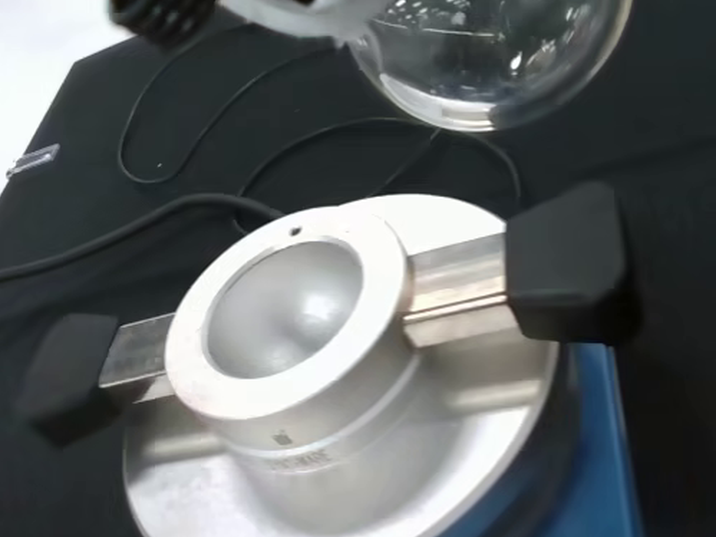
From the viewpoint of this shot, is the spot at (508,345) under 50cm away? yes
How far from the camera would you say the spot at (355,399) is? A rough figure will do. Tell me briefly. About 23cm from the camera.
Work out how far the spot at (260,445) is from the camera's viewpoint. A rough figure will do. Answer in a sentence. That's 24cm.
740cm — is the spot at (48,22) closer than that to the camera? yes
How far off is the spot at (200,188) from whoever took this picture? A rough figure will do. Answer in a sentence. The depth is 55cm.
